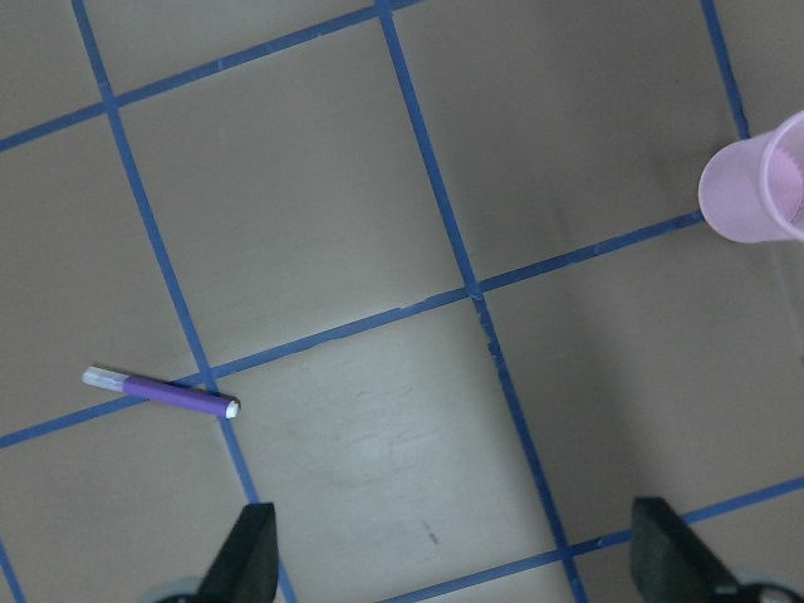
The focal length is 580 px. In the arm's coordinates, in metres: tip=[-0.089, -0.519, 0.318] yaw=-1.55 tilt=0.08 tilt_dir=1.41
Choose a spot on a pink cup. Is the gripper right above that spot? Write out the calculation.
Pink cup: at (751, 182)
Going straight down, the gripper lands at: (452, 337)
Offset right in the picture ~ 0.204 m
Offset up in the picture ~ 0.115 m
Picture right, in the arm's axes = (cos(yaw), sin(yaw)) = (cos(-1.55), sin(-1.55)) = (0.021, -1.000)
Picture up, in the arm's axes = (-sin(yaw), cos(yaw)) = (1.000, 0.021)
Move = offset right * picture right + offset up * picture up = 0.204 * (0.021, -1.000) + 0.115 * (1.000, 0.021) = (0.119, -0.202) m
Target = tip + move = (-0.089, -0.519) + (0.119, -0.202) = (0.030, -0.721) m
Length of the move = sqrt(0.119**2 + (-0.202)**2) = 0.234 m
Lined up (within 0.02 m)? 0.234 >= 0.02, so no
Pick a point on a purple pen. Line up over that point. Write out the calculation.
Purple pen: at (199, 401)
Going straight down, the gripper lands at: (452, 337)
Offset right in the picture ~ -0.214 m
Offset up in the picture ~ -0.053 m
Picture right, in the arm's axes = (cos(yaw), sin(yaw)) = (cos(-1.55), sin(-1.55)) = (0.021, -1.000)
Picture up, in the arm's axes = (-sin(yaw), cos(yaw)) = (1.000, 0.021)
Move = offset right * picture right + offset up * picture up = -0.214 * (0.021, -1.000) + (-0.053) * (1.000, 0.021) = (-0.057, 0.213) m
Target = tip + move = (-0.089, -0.519) + (-0.057, 0.213) = (-0.146, -0.306) m
Length of the move = sqrt((-0.057)**2 + 0.213**2) = 0.220 m
Already lined up (within 0.02 m)? 0.220 >= 0.02, so no
